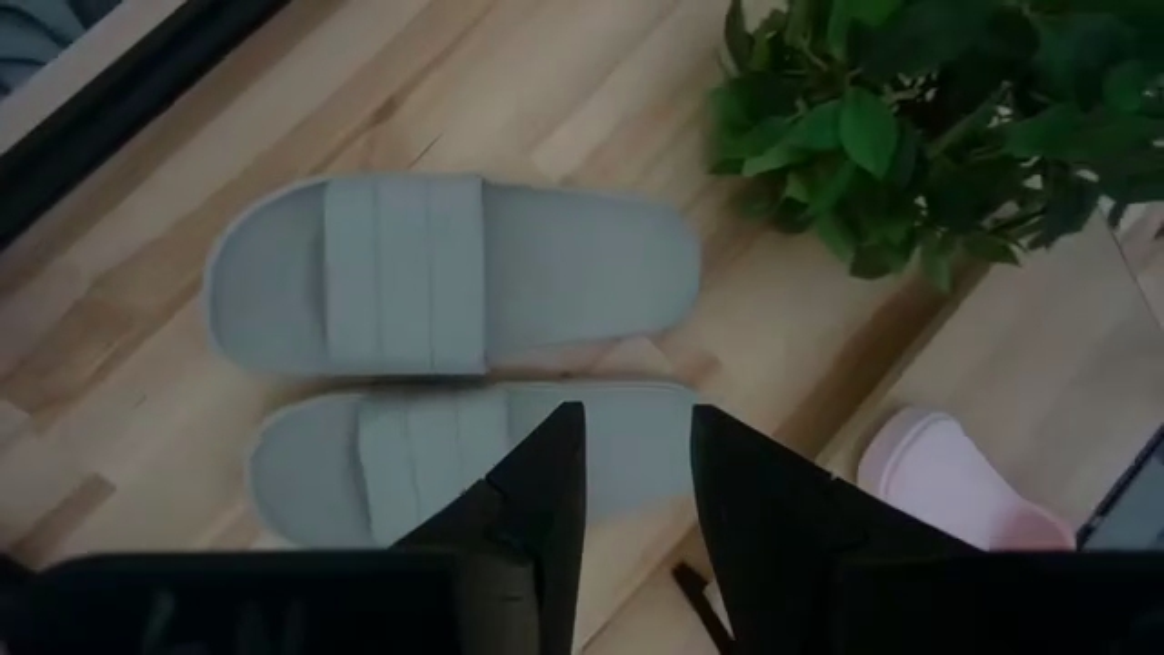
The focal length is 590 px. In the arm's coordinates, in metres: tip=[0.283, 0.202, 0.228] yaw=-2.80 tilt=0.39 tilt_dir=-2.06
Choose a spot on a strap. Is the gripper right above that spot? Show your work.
Strap: at (402, 219)
Going straight down, the gripper lands at: (491, 339)
Gap right in the image ~ -0.042 m
Gap up in the image ~ 0.057 m
Image right, in the arm's axes = (cos(yaw), sin(yaw)) = (cos(-2.80), sin(-2.80)) = (-0.942, -0.335)
Image up, in the arm's axes = (-sin(yaw), cos(yaw)) = (0.335, -0.942)
Move = gap right * image right + gap up * image up = -0.042 * (-0.942, -0.335) + 0.057 * (0.335, -0.942) = (0.059, -0.040) m
Goal = tip + move = (0.283, 0.202) + (0.059, -0.040) = (0.342, 0.162) m
Distance to move = sqrt(0.059**2 + (-0.040)**2) = 0.071 m
Lined up (within 0.02 m)? 0.071 >= 0.02, so no
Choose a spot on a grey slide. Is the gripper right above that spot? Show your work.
Grey slide: at (393, 273)
Going straight down, the gripper lands at: (491, 339)
Gap right in the image ~ -0.046 m
Gap up in the image ~ 0.033 m
Image right, in the arm's axes = (cos(yaw), sin(yaw)) = (cos(-2.80), sin(-2.80)) = (-0.942, -0.335)
Image up, in the arm's axes = (-sin(yaw), cos(yaw)) = (0.335, -0.942)
Move = gap right * image right + gap up * image up = -0.046 * (-0.942, -0.335) + 0.033 * (0.335, -0.942) = (0.054, -0.016) m
Goal = tip + move = (0.283, 0.202) + (0.054, -0.016) = (0.337, 0.186) m
Distance to move = sqrt(0.054**2 + (-0.016)**2) = 0.056 m
Lined up (within 0.02 m)? 0.056 >= 0.02, so no
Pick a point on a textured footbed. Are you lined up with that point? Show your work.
Textured footbed: at (592, 253)
Going straight down, the gripper lands at: (491, 339)
Gap right in the image ~ 0.056 m
Gap up in the image ~ 0.045 m
Image right, in the arm's axes = (cos(yaw), sin(yaw)) = (cos(-2.80), sin(-2.80)) = (-0.942, -0.335)
Image up, in the arm's axes = (-sin(yaw), cos(yaw)) = (0.335, -0.942)
Move = gap right * image right + gap up * image up = 0.056 * (-0.942, -0.335) + 0.045 * (0.335, -0.942) = (-0.038, -0.061) m
Goal = tip + move = (0.283, 0.202) + (-0.038, -0.061) = (0.245, 0.141) m
Distance to move = sqrt((-0.038)**2 + (-0.061)**2) = 0.072 m
Lined up (within 0.02 m)? 0.072 >= 0.02, so no
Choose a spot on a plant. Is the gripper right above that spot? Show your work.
Plant: at (935, 124)
Going straight down, the gripper lands at: (491, 339)
Gap right in the image ~ 0.187 m
Gap up in the image ~ 0.098 m
Image right, in the arm's axes = (cos(yaw), sin(yaw)) = (cos(-2.80), sin(-2.80)) = (-0.942, -0.335)
Image up, in the arm's axes = (-sin(yaw), cos(yaw)) = (0.335, -0.942)
Move = gap right * image right + gap up * image up = 0.187 * (-0.942, -0.335) + 0.098 * (0.335, -0.942) = (-0.143, -0.155) m
Goal = tip + move = (0.283, 0.202) + (-0.143, -0.155) = (0.140, 0.047) m
Distance to move = sqrt((-0.143)**2 + (-0.155)**2) = 0.211 m
Lined up (within 0.02 m)? 0.211 >= 0.02, so no
